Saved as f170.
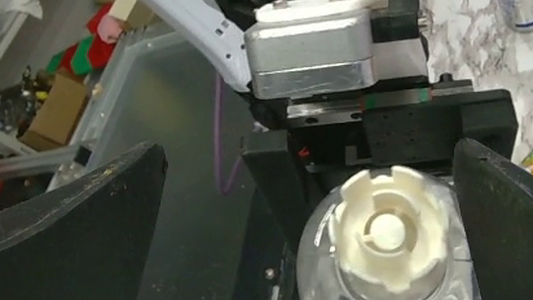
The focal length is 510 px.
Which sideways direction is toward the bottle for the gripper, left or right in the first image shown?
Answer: right
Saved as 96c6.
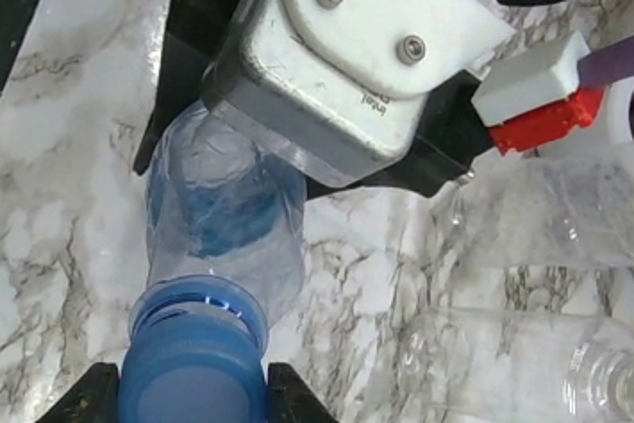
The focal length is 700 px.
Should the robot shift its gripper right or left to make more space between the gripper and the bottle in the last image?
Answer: left
